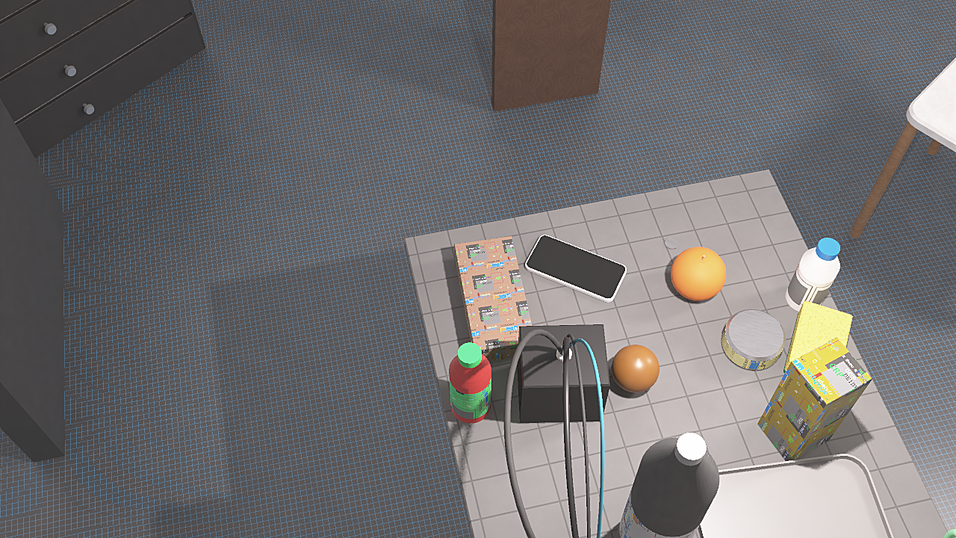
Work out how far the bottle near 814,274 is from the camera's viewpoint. 1.42 m
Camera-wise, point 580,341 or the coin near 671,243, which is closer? point 580,341
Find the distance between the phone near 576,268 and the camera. 1.53 m
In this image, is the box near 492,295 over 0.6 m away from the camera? yep
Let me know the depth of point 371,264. 2.56 m
